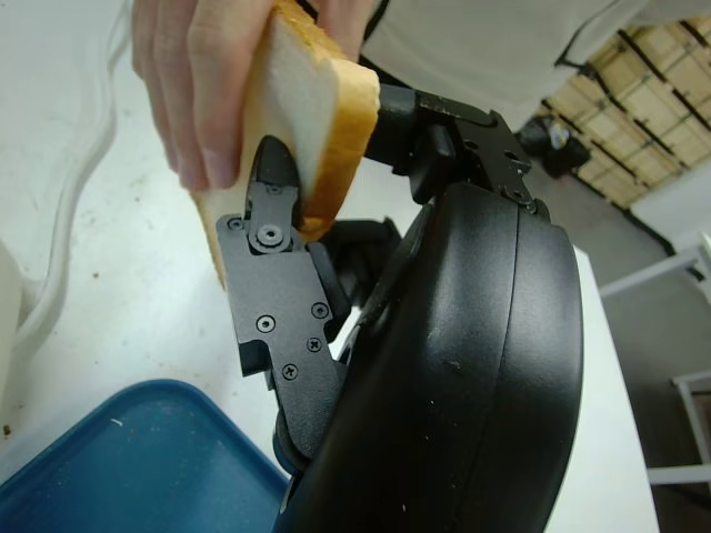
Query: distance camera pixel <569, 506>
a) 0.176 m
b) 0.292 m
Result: b) 0.292 m
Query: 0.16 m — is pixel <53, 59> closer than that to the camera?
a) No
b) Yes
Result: a) No
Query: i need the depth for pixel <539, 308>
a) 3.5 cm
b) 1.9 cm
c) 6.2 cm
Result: c) 6.2 cm
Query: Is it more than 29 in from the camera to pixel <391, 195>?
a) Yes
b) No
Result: b) No
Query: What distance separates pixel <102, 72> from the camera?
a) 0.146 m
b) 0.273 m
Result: b) 0.273 m
